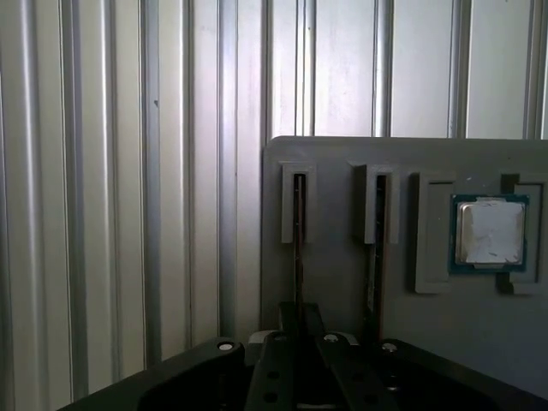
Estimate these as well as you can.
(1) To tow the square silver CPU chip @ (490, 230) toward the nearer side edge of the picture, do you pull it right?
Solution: yes
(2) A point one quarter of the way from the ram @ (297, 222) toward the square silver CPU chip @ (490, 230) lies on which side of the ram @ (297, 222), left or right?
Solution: right
